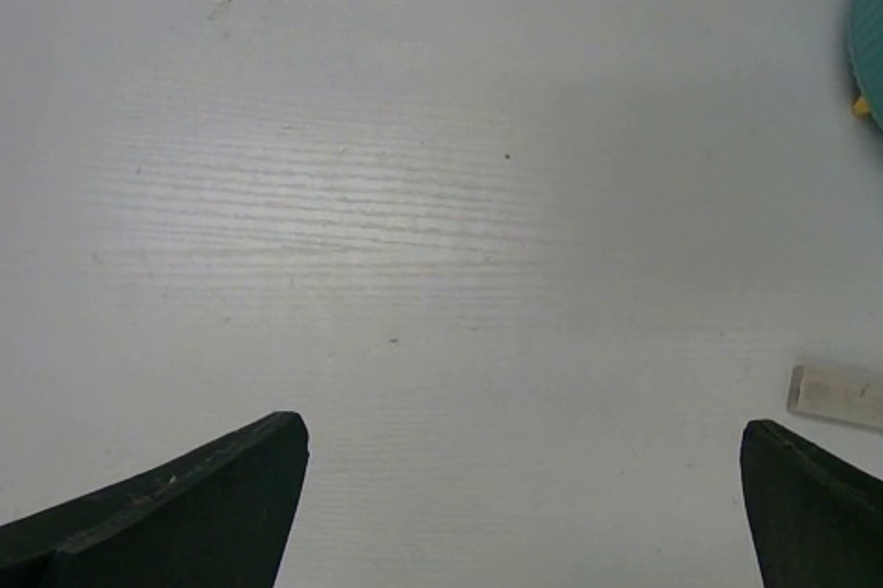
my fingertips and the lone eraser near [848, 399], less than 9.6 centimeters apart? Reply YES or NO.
NO

